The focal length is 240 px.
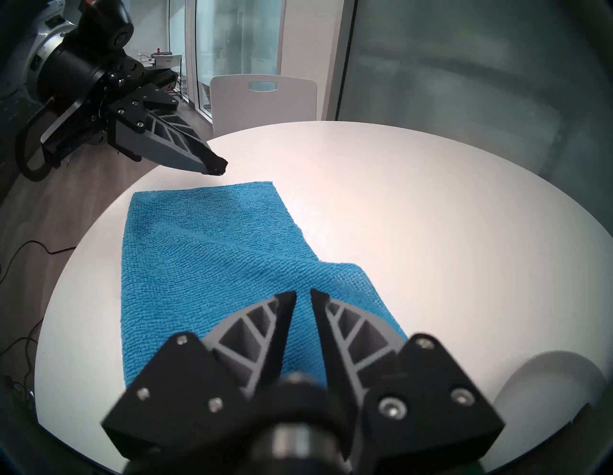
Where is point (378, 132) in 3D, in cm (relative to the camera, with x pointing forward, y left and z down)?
(52.6, -17.4, -23.1)

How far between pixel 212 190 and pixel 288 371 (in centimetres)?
19.3

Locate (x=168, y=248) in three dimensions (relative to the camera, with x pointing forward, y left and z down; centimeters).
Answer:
(16.5, 10.0, 1.2)

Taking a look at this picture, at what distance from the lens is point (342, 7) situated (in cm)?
83.7

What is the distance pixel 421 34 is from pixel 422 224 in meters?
0.895

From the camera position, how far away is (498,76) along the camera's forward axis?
56.1cm

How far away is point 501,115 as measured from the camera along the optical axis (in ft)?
1.973

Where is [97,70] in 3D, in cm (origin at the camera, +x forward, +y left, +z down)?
(12.8, 14.9, -11.6)

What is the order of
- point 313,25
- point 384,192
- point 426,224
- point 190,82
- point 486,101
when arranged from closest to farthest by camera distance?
point 426,224 → point 384,192 → point 486,101 → point 313,25 → point 190,82

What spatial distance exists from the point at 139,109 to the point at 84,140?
0.159 ft

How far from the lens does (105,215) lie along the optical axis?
19.3cm

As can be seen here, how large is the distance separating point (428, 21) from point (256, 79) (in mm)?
667

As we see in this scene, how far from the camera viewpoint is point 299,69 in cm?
120.5

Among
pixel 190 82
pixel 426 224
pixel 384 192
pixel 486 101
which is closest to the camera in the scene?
pixel 426 224

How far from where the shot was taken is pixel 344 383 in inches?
2.50

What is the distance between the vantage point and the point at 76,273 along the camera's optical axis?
14.1 cm

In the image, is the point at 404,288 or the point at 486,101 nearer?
the point at 404,288

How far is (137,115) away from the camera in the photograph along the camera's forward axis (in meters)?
0.152

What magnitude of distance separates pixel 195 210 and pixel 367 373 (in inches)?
7.78

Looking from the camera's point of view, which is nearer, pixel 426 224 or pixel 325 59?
pixel 426 224

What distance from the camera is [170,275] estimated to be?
0.484 feet

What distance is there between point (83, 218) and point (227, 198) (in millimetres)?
1718
